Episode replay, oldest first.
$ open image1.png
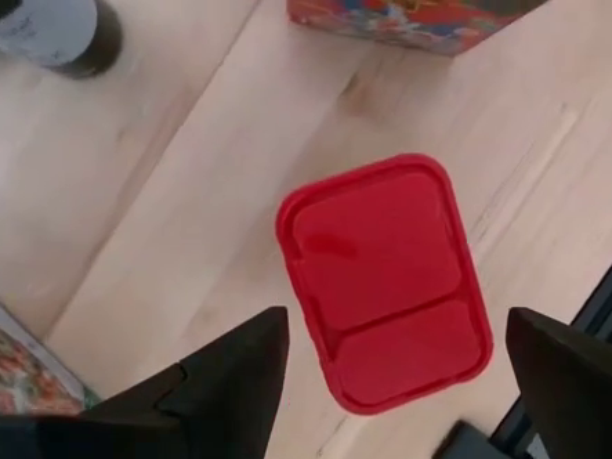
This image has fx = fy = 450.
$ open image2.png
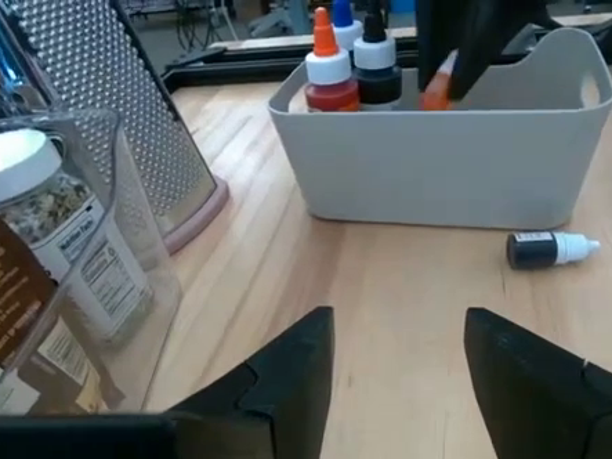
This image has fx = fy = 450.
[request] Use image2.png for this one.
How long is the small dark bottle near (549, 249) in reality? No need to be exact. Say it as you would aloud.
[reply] Fifty-one millimetres
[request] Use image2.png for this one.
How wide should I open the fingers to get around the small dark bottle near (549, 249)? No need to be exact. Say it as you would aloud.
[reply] Nineteen millimetres
